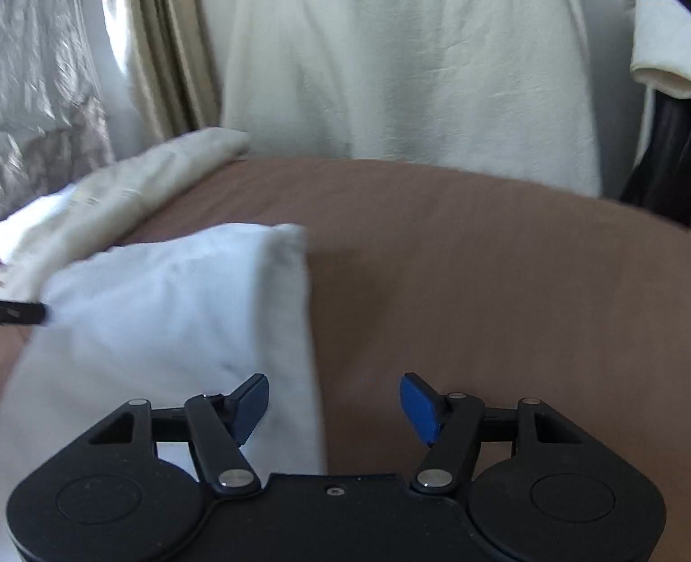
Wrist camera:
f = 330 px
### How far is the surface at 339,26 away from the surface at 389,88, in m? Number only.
0.162

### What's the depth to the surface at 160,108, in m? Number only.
0.908

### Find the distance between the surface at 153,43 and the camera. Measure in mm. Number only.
798

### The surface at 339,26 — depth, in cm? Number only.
51.2

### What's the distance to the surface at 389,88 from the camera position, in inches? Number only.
21.7

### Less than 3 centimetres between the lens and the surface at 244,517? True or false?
false

